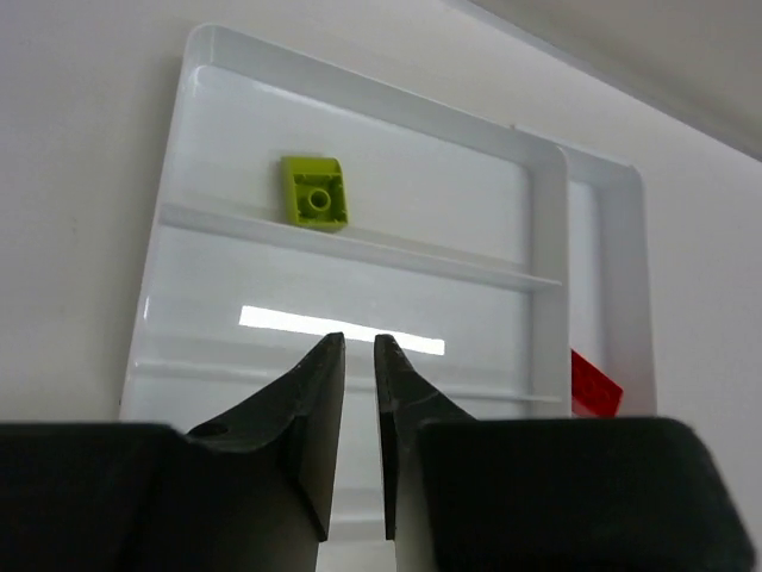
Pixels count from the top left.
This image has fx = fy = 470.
How far should you strafe to line up with the small green brick? No need to be exact. -> left: 34 millimetres
